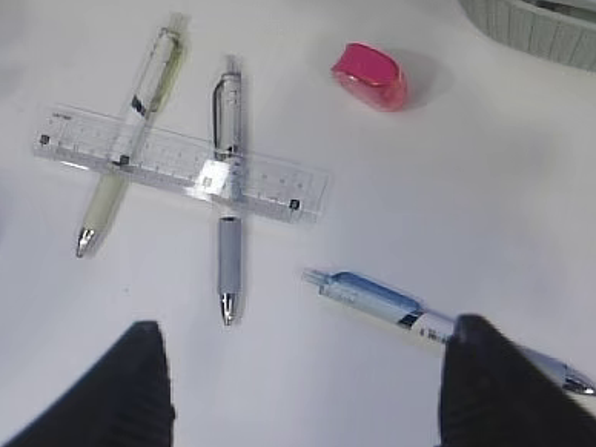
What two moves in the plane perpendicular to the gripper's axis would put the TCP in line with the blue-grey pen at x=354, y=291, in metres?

Right by 0.031 metres; down by 0.133 metres

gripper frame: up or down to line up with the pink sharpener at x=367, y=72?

Down

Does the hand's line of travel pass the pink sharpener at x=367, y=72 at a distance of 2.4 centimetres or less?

No

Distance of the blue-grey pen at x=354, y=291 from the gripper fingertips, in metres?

0.259 metres

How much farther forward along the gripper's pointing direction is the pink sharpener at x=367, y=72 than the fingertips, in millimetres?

266 millimetres

